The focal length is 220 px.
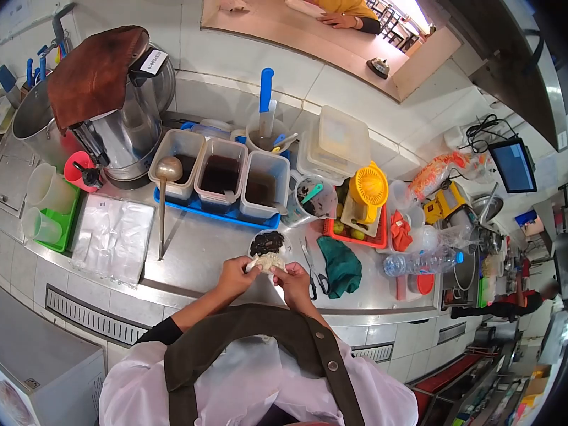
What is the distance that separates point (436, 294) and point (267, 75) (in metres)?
1.143

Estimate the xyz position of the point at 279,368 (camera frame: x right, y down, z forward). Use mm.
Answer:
(-2, 177, 204)

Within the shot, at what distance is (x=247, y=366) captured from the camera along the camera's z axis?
0.204m

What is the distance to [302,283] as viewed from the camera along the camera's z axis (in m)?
0.465

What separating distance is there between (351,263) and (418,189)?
1.333ft

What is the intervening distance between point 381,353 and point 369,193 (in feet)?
5.809

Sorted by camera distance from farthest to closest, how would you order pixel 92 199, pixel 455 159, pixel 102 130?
pixel 455 159 > pixel 92 199 > pixel 102 130

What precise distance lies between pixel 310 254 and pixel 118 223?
23.14 inches

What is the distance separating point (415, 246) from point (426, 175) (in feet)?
0.918

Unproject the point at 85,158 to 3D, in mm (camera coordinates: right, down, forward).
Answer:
(-562, -160, 417)

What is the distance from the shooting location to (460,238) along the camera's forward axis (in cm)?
52.4

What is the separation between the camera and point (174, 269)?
532 mm

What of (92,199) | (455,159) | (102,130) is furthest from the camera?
(455,159)

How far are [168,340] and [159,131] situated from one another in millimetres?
503

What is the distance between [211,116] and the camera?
714mm

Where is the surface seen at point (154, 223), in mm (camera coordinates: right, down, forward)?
(-356, 29, 529)

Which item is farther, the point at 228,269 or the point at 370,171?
the point at 370,171

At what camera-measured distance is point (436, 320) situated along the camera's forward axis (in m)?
1.898

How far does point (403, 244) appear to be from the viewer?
692mm

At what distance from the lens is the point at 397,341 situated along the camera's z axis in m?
1.599

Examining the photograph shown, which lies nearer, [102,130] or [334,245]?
[102,130]

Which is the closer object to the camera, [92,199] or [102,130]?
[102,130]

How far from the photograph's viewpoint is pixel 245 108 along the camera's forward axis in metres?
0.614
